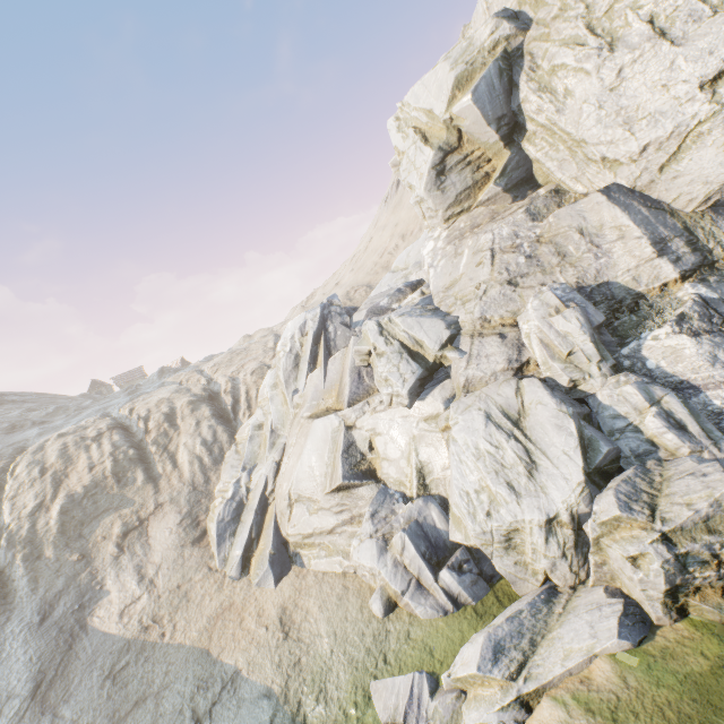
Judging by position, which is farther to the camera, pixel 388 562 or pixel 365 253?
pixel 365 253

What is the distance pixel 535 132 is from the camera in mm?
17516

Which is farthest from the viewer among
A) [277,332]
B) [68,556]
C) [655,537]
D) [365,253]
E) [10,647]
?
[365,253]

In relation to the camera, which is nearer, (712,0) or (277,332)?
(712,0)

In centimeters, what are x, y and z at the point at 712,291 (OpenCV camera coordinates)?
(1170, -236, 1210)

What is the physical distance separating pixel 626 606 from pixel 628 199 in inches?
576

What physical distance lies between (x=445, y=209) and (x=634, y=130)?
9.27 metres

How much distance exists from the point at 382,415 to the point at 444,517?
219 inches

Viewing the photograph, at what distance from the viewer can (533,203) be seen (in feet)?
58.3

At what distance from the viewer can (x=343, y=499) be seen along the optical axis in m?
16.5

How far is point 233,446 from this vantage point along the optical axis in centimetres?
2633

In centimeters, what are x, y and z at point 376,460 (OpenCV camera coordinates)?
(65, 452, 1652)

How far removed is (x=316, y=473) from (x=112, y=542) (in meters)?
13.7

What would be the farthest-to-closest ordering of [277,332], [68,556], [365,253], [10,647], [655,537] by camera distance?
[365,253] > [277,332] > [68,556] > [10,647] > [655,537]

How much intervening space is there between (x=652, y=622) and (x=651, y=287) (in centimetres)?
1062

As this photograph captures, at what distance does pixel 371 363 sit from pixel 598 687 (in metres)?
14.6

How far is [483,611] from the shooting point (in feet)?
36.2

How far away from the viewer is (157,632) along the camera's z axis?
614 inches

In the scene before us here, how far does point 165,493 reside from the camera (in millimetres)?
24156

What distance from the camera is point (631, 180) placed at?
49.1 ft

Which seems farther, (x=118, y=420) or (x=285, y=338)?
(x=118, y=420)

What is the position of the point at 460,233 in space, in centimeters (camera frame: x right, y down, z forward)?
(572, -742, 2091)

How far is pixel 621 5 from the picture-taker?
45.2 ft
